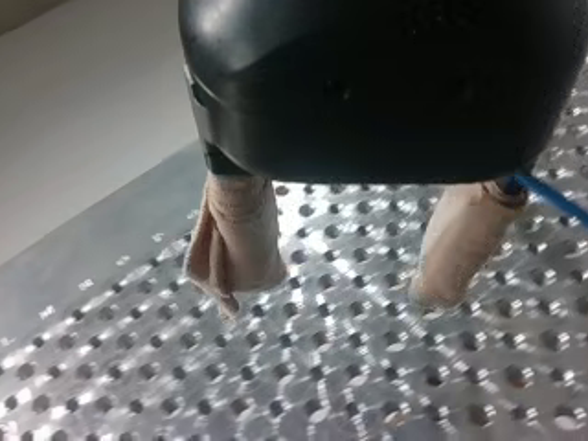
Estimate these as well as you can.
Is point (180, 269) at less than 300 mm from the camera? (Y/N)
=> Y
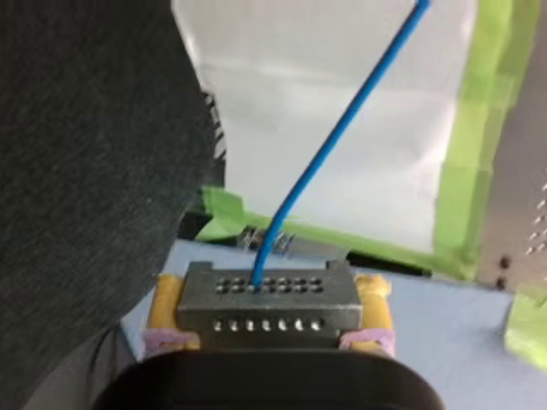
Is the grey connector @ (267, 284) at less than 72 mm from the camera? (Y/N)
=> N
